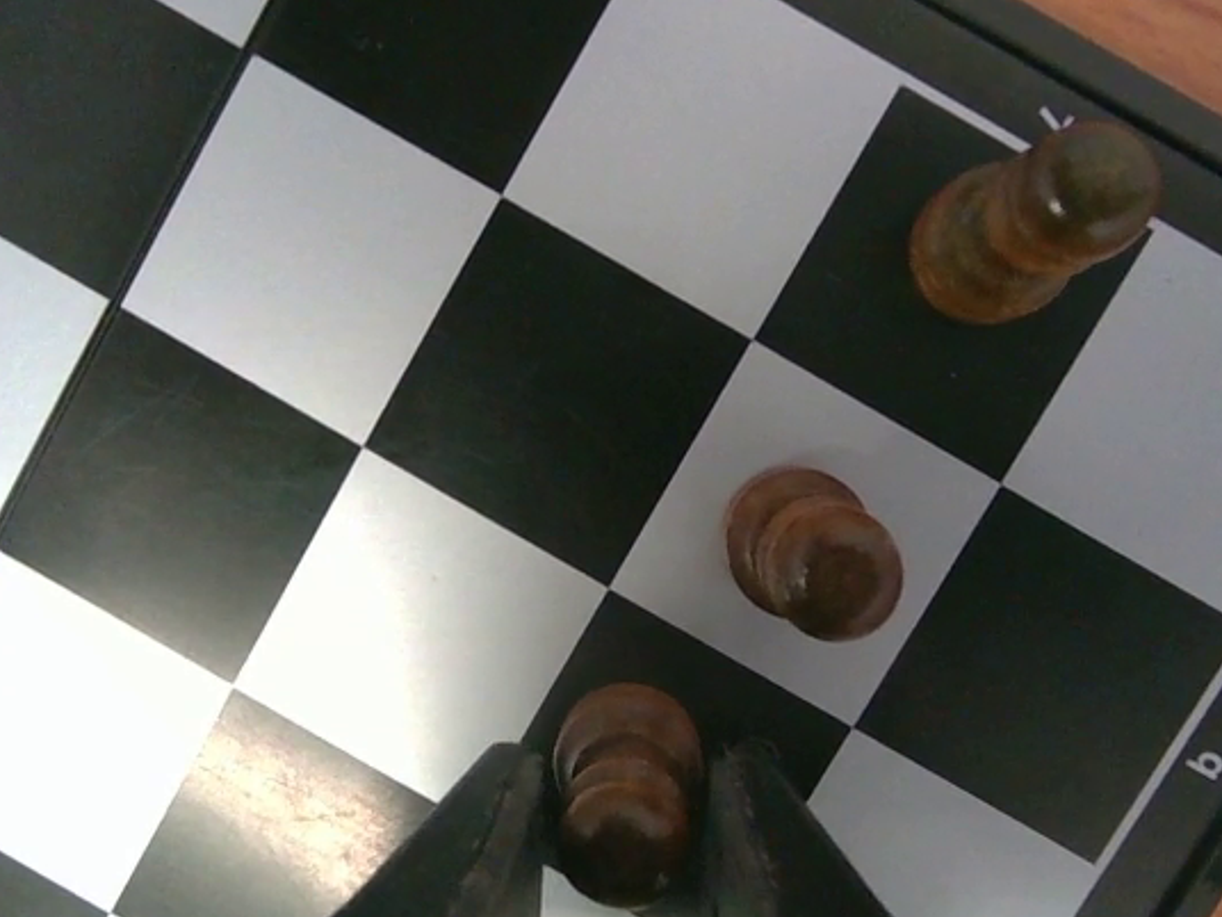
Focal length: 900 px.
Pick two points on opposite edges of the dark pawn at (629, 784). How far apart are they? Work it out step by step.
Physical size: about 2.3 cm
Opposite edges: (629, 685), (629, 909)
Size in pixels = 909 - 685 = 224 px
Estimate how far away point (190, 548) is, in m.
0.101
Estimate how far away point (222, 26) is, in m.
0.097
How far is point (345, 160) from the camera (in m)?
0.098
